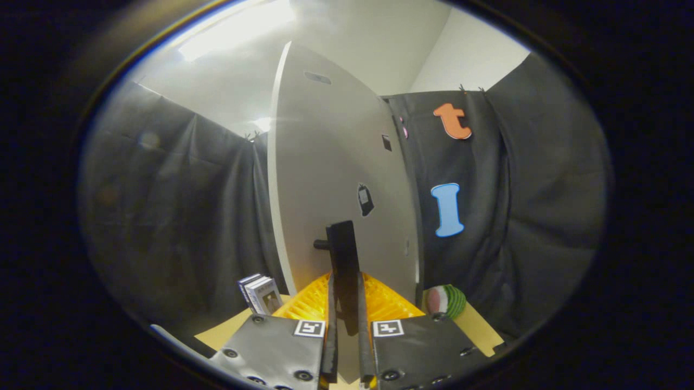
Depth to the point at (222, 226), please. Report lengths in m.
approx. 0.762 metres

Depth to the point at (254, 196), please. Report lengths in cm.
approx. 92.7 centimetres

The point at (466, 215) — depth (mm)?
approx. 674 millimetres

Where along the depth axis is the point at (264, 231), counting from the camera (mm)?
approx. 884 millimetres

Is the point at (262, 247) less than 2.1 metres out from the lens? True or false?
true

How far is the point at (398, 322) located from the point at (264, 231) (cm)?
approx. 96.9 centimetres

